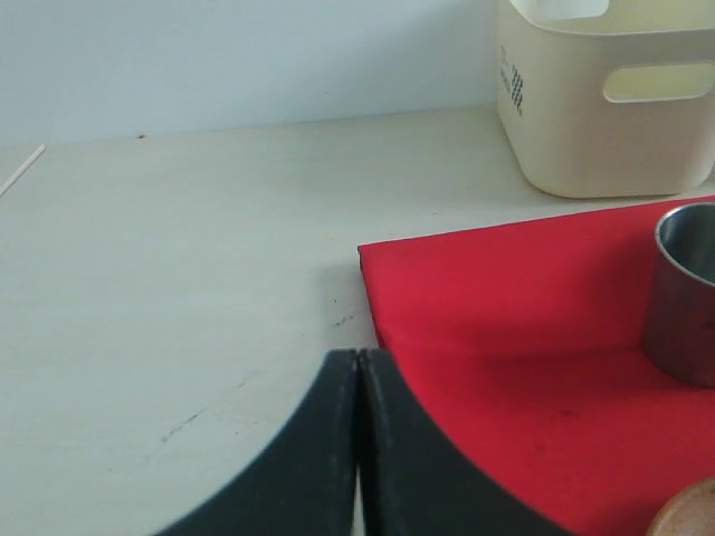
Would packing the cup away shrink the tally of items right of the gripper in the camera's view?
Yes
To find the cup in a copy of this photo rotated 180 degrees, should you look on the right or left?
Left
